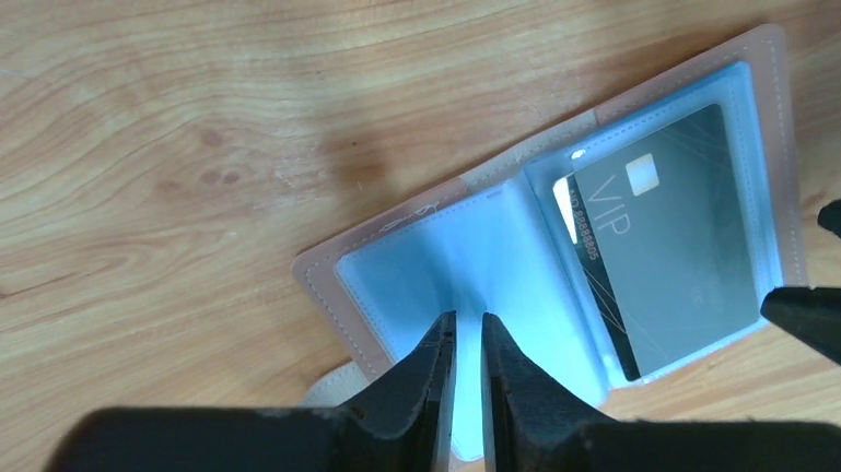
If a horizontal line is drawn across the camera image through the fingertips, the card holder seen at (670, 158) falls above it.
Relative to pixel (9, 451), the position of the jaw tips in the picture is higher.
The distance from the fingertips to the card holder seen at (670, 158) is 79 mm.
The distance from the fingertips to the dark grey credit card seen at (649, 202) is 67 mm.
